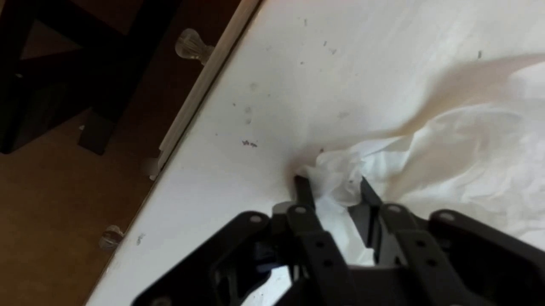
Prompt: From where this photo was taken, how far away is the point at column 350, row 239?
Response: 0.178 m

Prompt: Quick one: the point at column 82, row 228 or the point at column 438, row 249, which is farther out from the camera?
Response: The point at column 82, row 228

Prompt: How far apart are the point at column 119, row 166 and the point at column 438, row 249 in real space, point to point?
Response: 1.157 m

Prompt: What's the camera's distance to the point at column 510, row 48?
Response: 0.156 m

Prompt: Straight-line distance, the point at column 130, row 209 to the point at column 309, row 211?
Response: 1.191 m

Prompt: Is the separation between the point at column 130, row 209 and the camera under 2.4 m? (yes/no)
Response: Yes

Prompt: nearer the camera? the point at column 119, row 166 or the point at column 309, row 211
Response: The point at column 309, row 211

